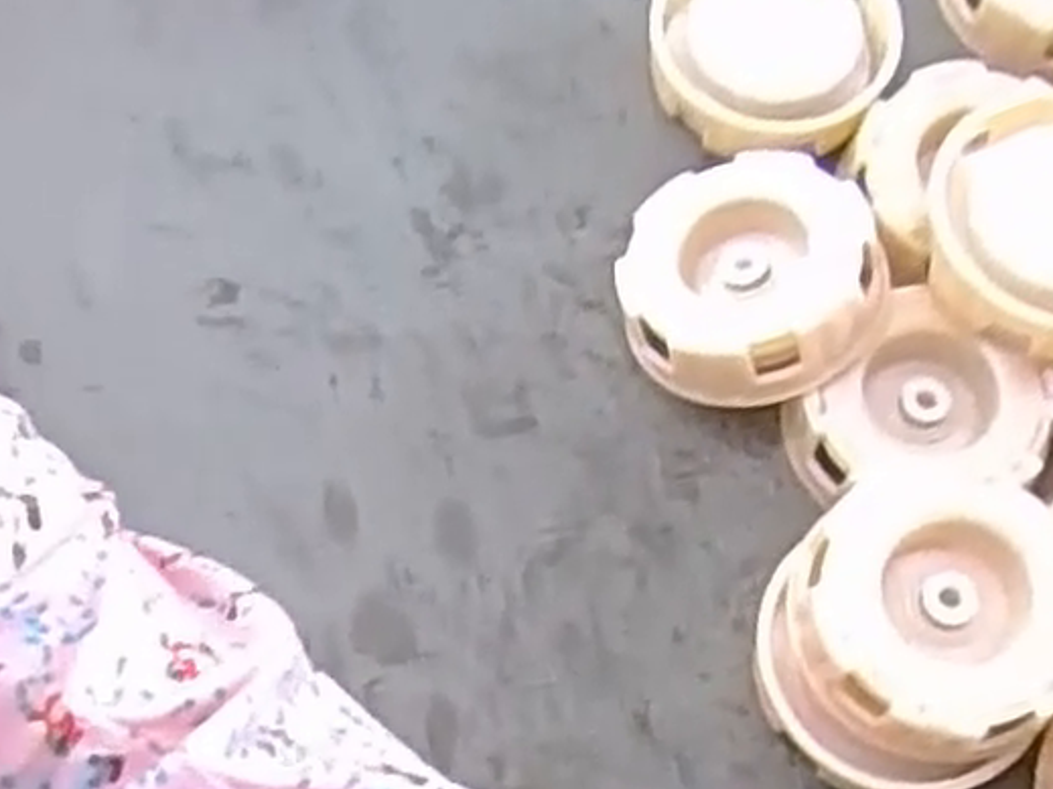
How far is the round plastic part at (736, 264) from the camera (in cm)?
36.0
